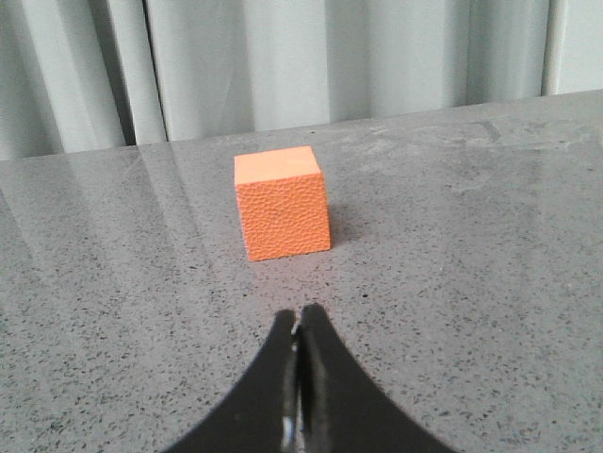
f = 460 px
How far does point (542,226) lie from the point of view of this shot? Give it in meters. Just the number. 0.324
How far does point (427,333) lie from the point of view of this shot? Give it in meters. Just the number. 0.238
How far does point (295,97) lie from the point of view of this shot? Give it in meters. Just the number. 0.653
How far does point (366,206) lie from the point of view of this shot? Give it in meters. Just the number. 0.388
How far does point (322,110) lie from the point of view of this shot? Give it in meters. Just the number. 0.655
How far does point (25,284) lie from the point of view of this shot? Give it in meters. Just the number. 0.331
